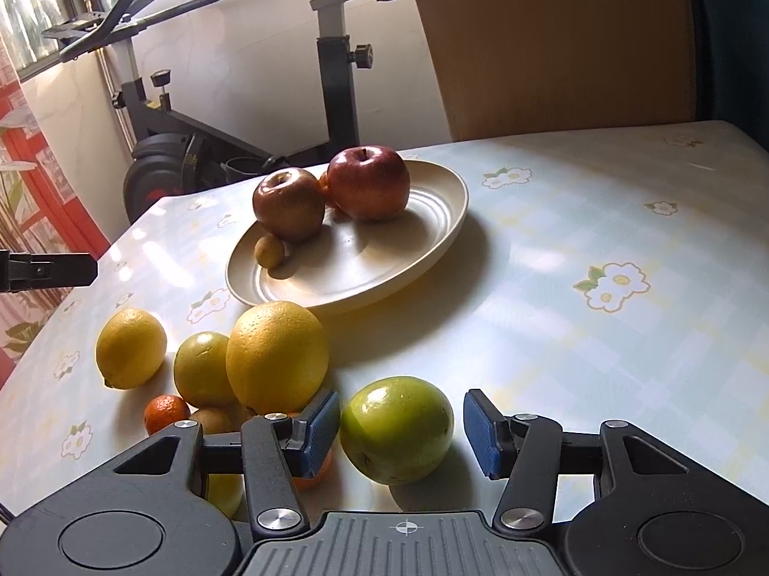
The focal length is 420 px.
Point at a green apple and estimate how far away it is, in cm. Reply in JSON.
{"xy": [399, 429], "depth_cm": 12.6}
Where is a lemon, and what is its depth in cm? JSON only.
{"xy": [131, 339], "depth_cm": 25.1}
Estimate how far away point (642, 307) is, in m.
0.204
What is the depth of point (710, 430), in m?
0.142
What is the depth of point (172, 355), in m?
0.295
